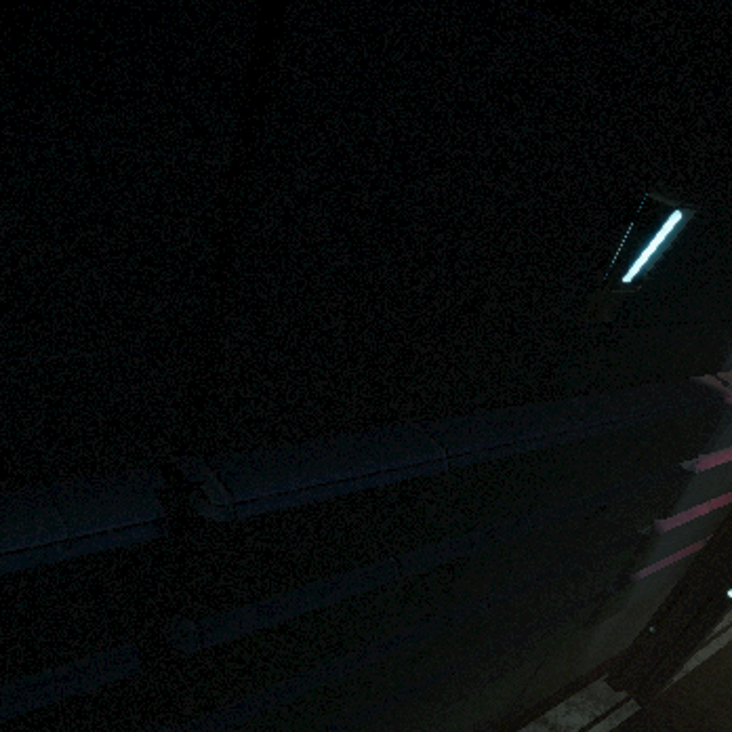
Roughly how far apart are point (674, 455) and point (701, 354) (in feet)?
3.45

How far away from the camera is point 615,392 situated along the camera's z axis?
5838 mm

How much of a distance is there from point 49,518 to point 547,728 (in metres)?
9.48

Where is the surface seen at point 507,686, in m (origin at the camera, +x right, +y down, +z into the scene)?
(1.84, 4.21, 8.48)

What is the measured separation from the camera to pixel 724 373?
23.9 feet

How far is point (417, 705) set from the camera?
6110 mm

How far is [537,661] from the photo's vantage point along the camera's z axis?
865 cm

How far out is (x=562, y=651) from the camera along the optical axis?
30.0 feet

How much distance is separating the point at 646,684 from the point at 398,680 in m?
7.13

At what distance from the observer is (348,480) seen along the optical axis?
141 inches

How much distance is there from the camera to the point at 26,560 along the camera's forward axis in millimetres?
2511

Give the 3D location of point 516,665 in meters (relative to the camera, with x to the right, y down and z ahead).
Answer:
(1.69, 3.41, 7.37)

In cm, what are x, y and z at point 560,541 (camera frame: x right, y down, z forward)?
(174, 161, 599)

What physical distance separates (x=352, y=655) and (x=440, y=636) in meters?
0.98

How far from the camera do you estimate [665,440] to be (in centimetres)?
620

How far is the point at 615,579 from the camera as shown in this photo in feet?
27.1
